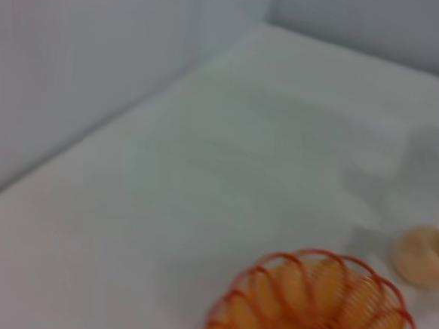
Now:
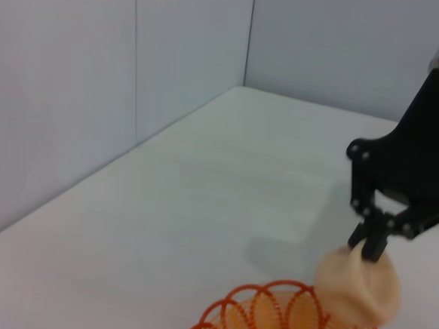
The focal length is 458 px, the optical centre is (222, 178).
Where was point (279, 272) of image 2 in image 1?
[300, 232]
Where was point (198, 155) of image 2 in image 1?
[216, 100]
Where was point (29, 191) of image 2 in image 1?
[48, 136]
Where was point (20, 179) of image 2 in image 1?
[40, 124]
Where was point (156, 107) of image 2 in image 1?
[174, 44]
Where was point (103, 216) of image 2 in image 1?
[124, 164]
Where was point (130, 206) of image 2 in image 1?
[150, 155]
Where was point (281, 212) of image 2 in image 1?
[302, 166]
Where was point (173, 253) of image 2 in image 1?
[196, 207]
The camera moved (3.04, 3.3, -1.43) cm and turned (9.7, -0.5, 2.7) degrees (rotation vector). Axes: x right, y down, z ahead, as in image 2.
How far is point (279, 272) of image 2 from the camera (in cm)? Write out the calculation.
Match in image 1: (300, 232)
Lens distortion: small
With the camera's turn undone = (300, 232) rotated by (-9.7, 0.5, -2.7) degrees = (311, 309)
Disparity in y = 309 − 272 = 37 px
Pixels from centre = 309 − 178 = 131 px
Depth = (focal length × move down − pixels from centre × move ahead) ÷ disparity = (458 × 3.3 − 131 × (-1.43)) ÷ 37 = (1511.4 − (-187.33)) ÷ 37 = 1698.73 ÷ 37 = 45.9 cm
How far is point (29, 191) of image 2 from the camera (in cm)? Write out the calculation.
Match in image 1: (48, 136)
Lens distortion: small
With the camera's turn undone = (48, 136) rotated by (-9.7, 0.5, -2.7) degrees = (53, 222)
Disparity in y = 222 − 191 = 31 px
Pixels from centre = 222 − 178 = 44 px
Depth = (focal length × move down − pixels from centre × move ahead) ÷ disparity = (458 × 3.3 − 44 × (-1.43)) ÷ 31 = (1511.4 − (-62.92)) ÷ 31 = 1574.32 ÷ 31 = 50.8 cm
